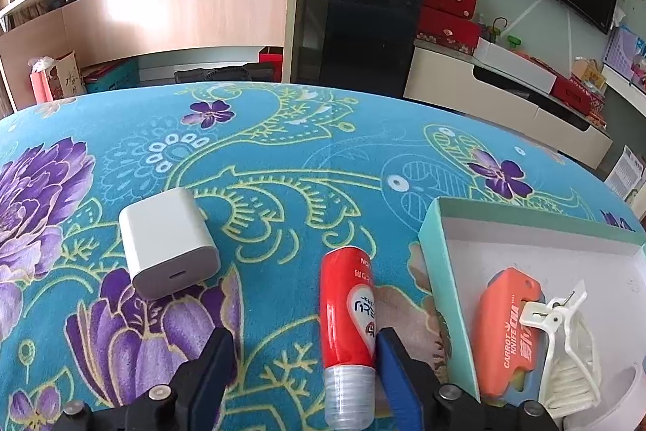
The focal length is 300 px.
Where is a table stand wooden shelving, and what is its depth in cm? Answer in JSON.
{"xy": [184, 16], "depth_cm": 90.5}
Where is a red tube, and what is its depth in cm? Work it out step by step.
Pixel: (347, 312)
Opposite edges: (320, 341), (375, 338)
Apparent span = √((375 - 320)² + (341 - 338)²) = 55 px
Real span ≈ 2.1 cm
Depth = focal length × real span / apparent span = 300 × 2.1 / 55 = 11.5 cm
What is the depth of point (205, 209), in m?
0.16
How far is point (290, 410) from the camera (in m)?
0.11
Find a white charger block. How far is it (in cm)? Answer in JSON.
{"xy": [170, 248], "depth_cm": 12.1}
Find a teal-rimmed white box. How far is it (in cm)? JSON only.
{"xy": [525, 221], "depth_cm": 15.1}
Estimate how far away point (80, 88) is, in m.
0.92
